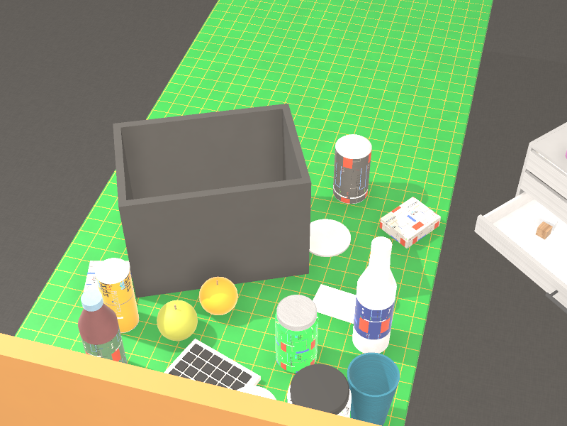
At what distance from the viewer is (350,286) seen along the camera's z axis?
151.2 centimetres

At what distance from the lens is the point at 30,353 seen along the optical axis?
2.424ft

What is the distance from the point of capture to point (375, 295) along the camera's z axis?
1.310m

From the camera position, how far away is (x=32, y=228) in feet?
9.273

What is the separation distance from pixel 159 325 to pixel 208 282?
10.9 centimetres

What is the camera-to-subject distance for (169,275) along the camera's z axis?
1.471 meters

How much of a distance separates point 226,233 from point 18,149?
1.891m

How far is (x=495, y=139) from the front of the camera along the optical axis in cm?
312.5

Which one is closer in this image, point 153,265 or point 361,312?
point 361,312

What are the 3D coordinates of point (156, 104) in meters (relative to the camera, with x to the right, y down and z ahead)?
(-0.268, -0.229, 1.859)

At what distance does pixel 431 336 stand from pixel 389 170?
3.111 feet

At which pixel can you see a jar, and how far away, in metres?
(296, 333), 1.312 metres

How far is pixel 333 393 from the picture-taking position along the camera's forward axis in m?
1.191

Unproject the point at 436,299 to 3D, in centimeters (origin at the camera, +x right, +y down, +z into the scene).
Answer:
(45.6, 25.9, 261.9)

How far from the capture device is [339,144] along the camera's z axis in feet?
5.199

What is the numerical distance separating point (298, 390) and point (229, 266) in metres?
0.343

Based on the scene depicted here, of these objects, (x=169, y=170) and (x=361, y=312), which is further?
(x=169, y=170)

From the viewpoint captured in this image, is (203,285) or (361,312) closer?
(361,312)
